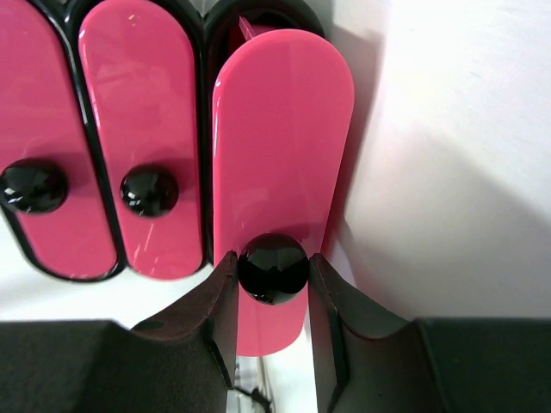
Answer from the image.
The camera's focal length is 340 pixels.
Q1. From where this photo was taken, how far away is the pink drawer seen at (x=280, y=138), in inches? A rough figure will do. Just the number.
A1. 5

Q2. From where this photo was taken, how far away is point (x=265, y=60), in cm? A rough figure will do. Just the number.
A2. 11

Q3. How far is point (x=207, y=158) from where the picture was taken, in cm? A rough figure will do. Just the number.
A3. 19

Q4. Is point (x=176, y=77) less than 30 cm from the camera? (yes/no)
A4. Yes

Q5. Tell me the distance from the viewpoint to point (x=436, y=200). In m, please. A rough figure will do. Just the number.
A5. 0.09

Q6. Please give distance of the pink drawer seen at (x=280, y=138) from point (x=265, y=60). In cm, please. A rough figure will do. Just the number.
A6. 3

